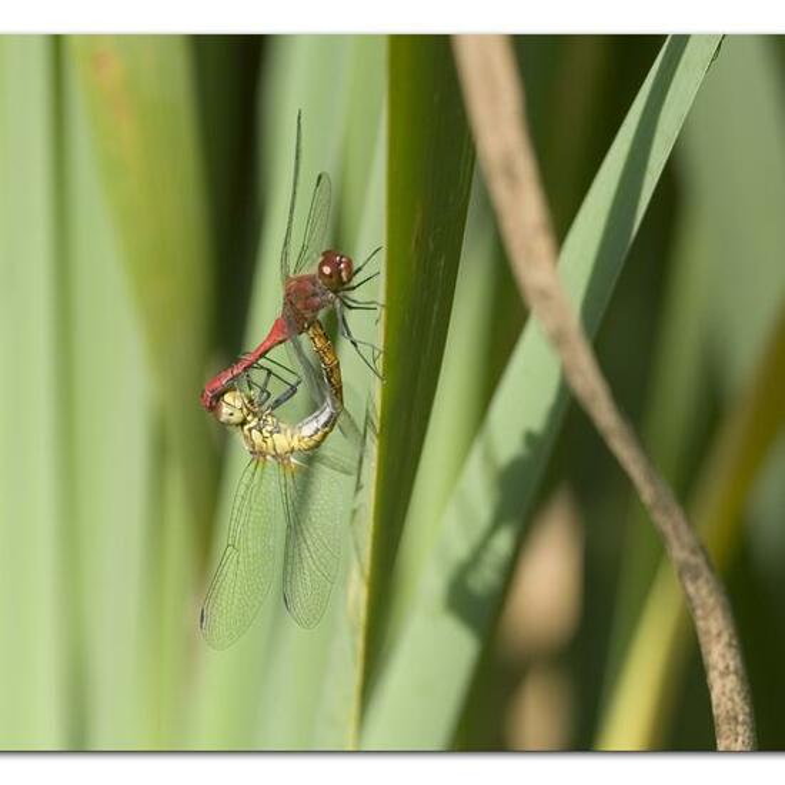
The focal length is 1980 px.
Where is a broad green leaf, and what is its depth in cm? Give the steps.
Location: (523, 430)
Edge pixels: (397, 744), (700, 36)
Apparent span = sqrt((700 - 397)^2 + (744 - 36)^2) = 770 px
Physical span: about 10.0 cm
Depth = focal length * physical span / apparent span = 1980 * 10.0 / 770 = 25.7 cm
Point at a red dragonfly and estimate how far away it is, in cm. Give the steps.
Location: (307, 287)
Edge pixels: (210, 410), (327, 176)
Apparent span = sqrt((327 - 210)^2 + (410 - 176)^2) = 262 px
Physical span: about 3.7 cm
Depth = focal length * physical span / apparent span = 1980 * 3.7 / 262 = 28.0 cm
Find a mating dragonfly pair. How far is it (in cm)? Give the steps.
Location: (281, 440)
Edge pixels: (226, 645), (299, 114)
Apparent span = sqrt((299 - 226)^2 + (645 - 114)^2) = 536 px
Physical span: about 8.1 cm
Depth = focal length * physical span / apparent span = 1980 * 8.1 / 536 = 29.9 cm
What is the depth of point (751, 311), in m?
0.33
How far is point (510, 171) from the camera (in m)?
0.19
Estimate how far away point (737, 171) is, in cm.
31.7
